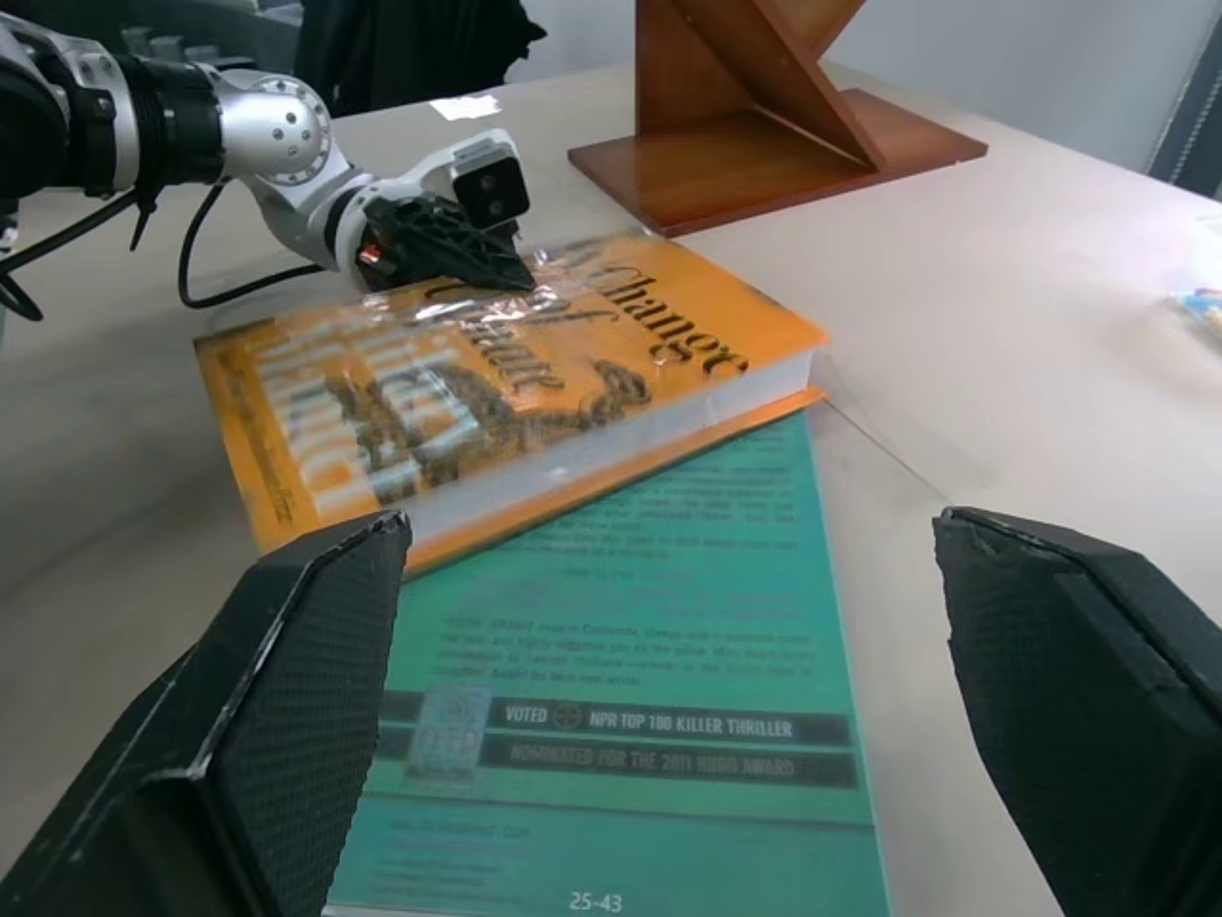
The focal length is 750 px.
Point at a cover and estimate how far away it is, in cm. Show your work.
Position in the image: (367, 405)
Opposite edges: (236, 471), (807, 325)
Apparent size = sqrt((807 - 236)**2 + (471 - 325)**2) = 589 px
Physical size ~ 22.4 cm
Distance from the camera = focal length * physical size / apparent size = 750 * 22.4 / 589 = 28.5 cm
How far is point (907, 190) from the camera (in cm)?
52.0
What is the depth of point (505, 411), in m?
0.272
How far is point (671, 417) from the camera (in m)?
0.277
